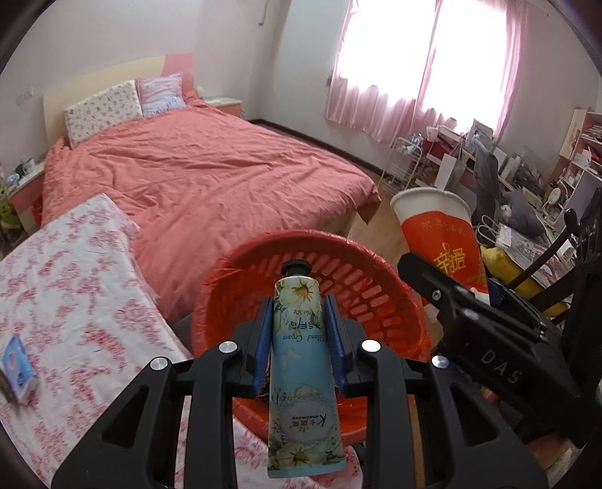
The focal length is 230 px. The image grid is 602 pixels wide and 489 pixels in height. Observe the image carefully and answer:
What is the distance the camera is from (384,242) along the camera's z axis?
60.78 inches

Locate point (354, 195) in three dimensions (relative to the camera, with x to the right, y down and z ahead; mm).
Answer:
(248, -228, 1015)

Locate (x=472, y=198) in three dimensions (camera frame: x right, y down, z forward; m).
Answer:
(1.337, -0.369, 1.418)

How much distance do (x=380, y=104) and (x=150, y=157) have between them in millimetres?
2005

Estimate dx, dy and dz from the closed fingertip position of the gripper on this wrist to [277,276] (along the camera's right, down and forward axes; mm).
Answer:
(-35, 13, 226)

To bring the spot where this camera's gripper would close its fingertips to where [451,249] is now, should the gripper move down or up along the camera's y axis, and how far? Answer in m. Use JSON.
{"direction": "up", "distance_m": 0.032}

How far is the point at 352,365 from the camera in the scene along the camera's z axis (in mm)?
69

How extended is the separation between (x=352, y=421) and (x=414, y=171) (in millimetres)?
1990

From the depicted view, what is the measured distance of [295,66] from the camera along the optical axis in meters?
2.159

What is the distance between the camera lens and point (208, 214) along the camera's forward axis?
0.672 metres

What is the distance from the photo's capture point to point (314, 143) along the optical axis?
256.9 centimetres

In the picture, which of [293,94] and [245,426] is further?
[293,94]

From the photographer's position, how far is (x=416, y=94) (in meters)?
1.591

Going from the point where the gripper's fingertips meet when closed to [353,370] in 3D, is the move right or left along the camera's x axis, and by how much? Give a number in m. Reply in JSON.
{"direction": "right", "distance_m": 0.017}

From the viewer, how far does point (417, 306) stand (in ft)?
0.886

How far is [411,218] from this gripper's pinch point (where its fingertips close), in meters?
0.087

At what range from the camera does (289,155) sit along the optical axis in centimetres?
109.9

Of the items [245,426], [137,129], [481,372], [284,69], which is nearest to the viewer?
[481,372]

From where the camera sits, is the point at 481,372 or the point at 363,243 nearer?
the point at 481,372

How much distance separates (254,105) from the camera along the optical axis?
2.636 meters

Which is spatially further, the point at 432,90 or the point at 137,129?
the point at 432,90

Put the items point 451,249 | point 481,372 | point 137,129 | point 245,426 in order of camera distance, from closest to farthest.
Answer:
point 481,372
point 451,249
point 245,426
point 137,129

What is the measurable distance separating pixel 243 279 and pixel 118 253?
0.581 ft

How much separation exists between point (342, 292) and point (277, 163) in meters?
0.813

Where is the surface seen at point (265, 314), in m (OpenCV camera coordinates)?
(-0.015, 0.031, 0.100)

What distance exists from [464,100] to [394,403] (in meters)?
2.338
